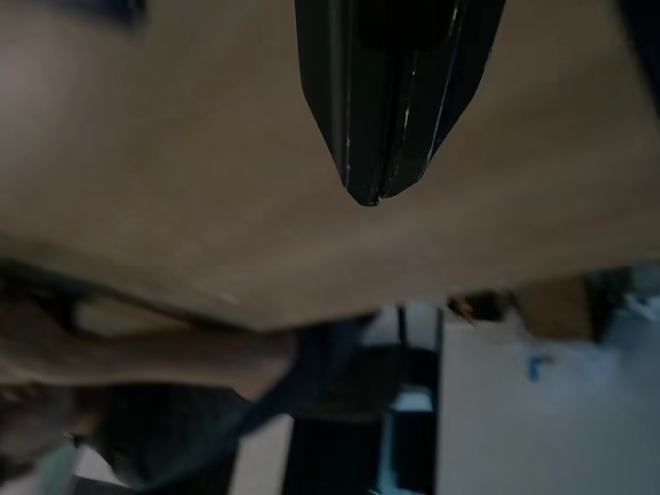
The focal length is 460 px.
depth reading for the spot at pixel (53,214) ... 344 mm.
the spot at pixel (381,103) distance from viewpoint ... 71 mm.
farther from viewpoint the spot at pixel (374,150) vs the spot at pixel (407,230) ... The spot at pixel (407,230).
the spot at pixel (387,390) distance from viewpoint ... 975 mm.
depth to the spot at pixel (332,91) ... 73 mm.
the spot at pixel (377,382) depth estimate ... 982 mm.
